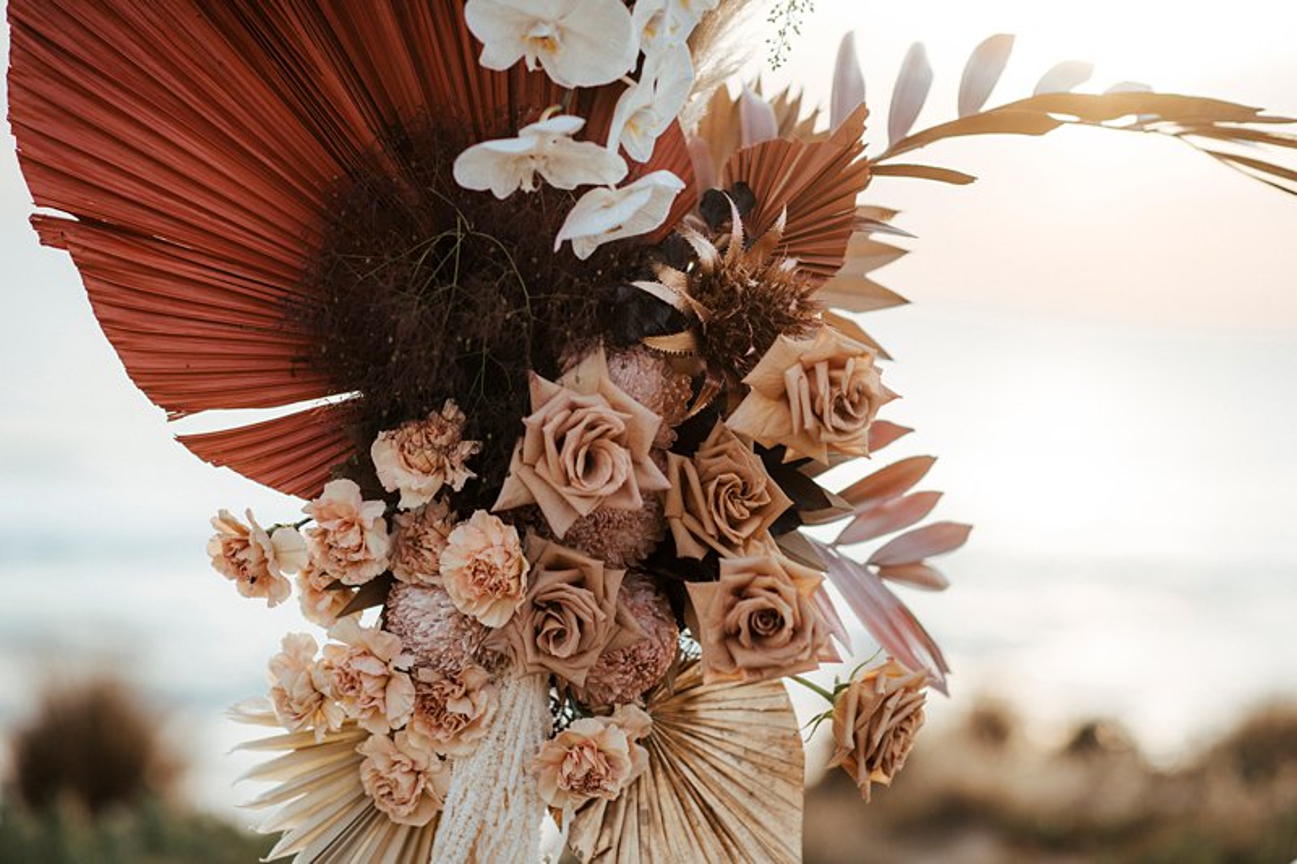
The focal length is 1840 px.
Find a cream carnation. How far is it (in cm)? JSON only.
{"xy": [594, 759], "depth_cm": 103.6}
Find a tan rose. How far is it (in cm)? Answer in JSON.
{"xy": [582, 448], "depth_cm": 97.9}
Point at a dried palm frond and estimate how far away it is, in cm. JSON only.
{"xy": [706, 782], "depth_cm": 110.2}
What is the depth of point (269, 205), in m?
1.058
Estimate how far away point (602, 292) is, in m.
1.044
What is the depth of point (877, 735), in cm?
109.6
